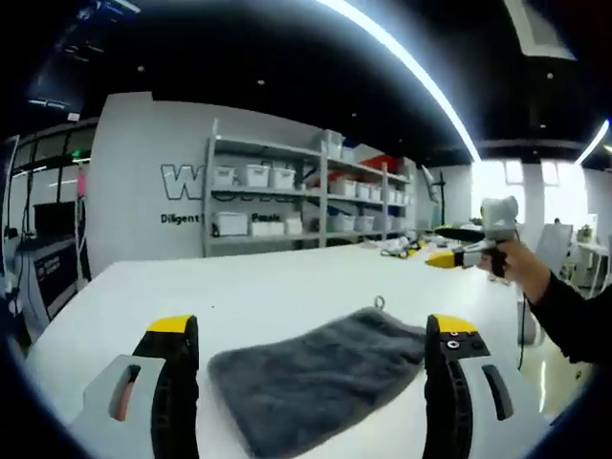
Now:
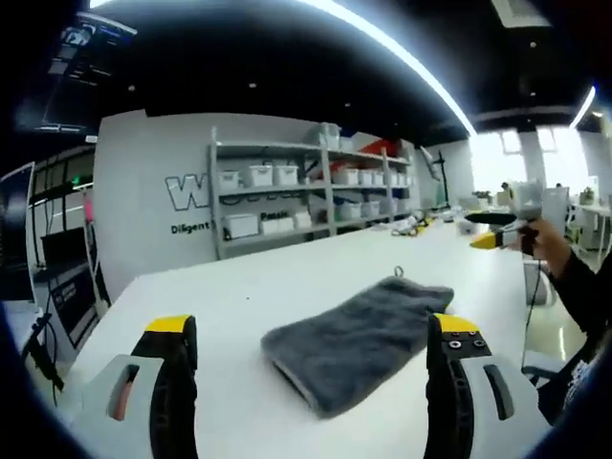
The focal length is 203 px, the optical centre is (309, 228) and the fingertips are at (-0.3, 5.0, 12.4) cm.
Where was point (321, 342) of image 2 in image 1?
[271, 378]
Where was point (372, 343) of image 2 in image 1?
[330, 389]
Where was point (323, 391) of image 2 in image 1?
[259, 437]
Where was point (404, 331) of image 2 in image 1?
[370, 380]
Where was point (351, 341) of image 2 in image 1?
[306, 383]
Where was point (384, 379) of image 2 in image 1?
[334, 434]
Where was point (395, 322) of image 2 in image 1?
[363, 367]
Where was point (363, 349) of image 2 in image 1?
[319, 395]
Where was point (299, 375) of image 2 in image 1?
[236, 414]
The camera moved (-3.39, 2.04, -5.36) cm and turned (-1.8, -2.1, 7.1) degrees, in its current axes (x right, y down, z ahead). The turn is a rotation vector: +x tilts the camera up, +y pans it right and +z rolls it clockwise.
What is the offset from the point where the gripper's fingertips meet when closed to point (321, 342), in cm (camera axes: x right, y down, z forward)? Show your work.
Match in image 1: (271, 378)
Lens distortion: too large to triangulate
Depth by eye ≈ 26.2 cm
Right of the camera ≈ 1.8 cm
Down from the camera ≈ 16.6 cm
From the fingertips = (right, down, depth) - fingertips = (1.8, 16.6, 26.2) - (-0.3, 5.0, 12.4) = (2.1, 11.6, 13.8) cm
Between the fingers? no
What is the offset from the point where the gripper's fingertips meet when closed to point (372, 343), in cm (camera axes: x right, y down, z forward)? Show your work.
Match in image 1: (330, 389)
Lens distortion: too large to triangulate
Depth by eye ≈ 24.1 cm
Right of the camera ≈ 8.8 cm
Down from the camera ≈ 16.1 cm
From the fingertips = (right, down, depth) - fingertips = (8.8, 16.1, 24.1) - (-0.3, 5.0, 12.4) = (9.1, 11.1, 11.7) cm
Between the fingers? no
